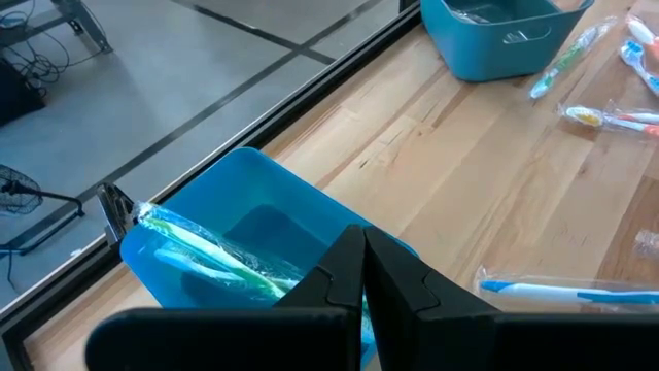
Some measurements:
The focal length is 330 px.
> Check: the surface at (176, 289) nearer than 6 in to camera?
no
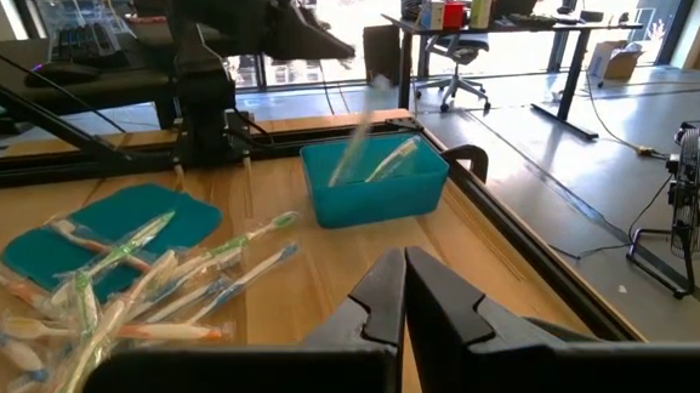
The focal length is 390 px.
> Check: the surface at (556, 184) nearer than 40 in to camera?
no
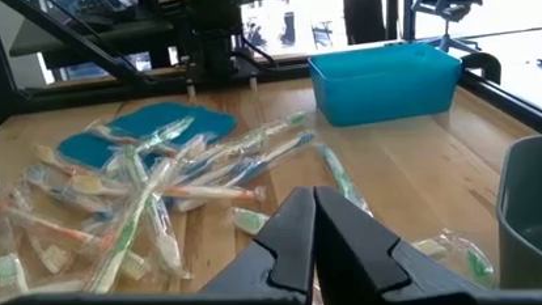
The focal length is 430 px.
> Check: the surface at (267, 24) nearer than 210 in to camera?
yes
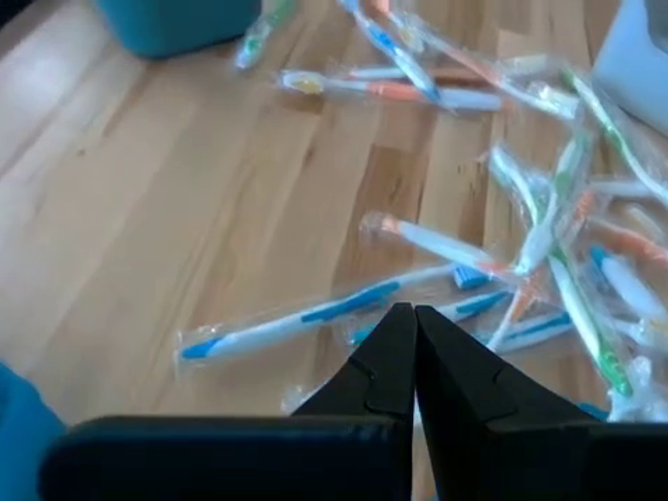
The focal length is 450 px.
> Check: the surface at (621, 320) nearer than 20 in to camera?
yes
